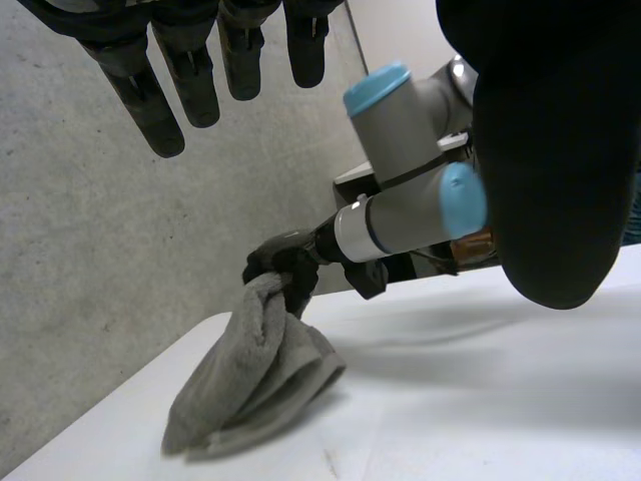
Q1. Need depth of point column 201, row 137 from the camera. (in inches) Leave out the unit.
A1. 42.0

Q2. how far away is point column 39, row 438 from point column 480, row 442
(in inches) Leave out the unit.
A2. 25.3

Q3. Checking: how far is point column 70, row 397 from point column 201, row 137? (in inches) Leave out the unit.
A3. 27.2

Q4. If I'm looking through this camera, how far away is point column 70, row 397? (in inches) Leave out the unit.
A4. 25.6

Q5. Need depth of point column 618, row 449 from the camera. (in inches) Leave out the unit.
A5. 11.2

